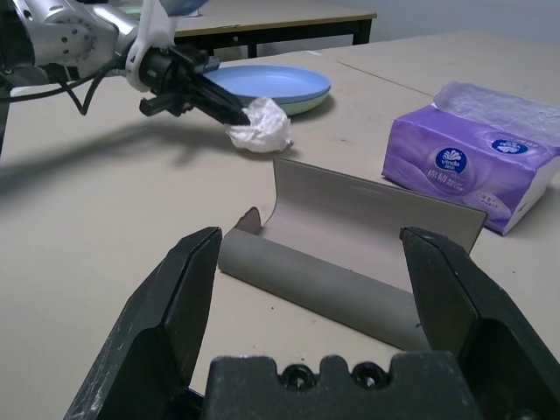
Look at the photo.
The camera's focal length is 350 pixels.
in the picture how much farther away the point at (126, 107) is than the purple tissue box at pixel (477, 169)
Report lengths in inches. No need to be exact.
9
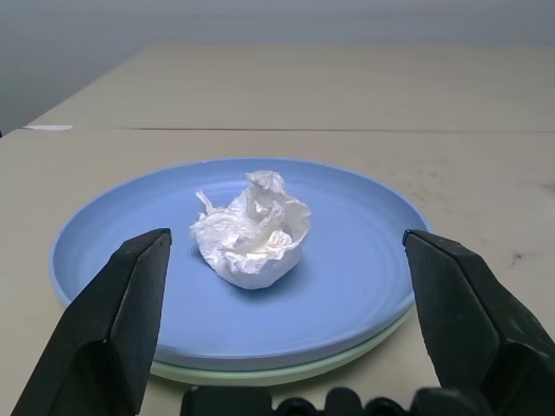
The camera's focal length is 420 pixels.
in the picture how much farther away the point at (413, 42) is than the tissue wad at pixel (251, 229)
Report lengths in inches. No need to be exact.
36
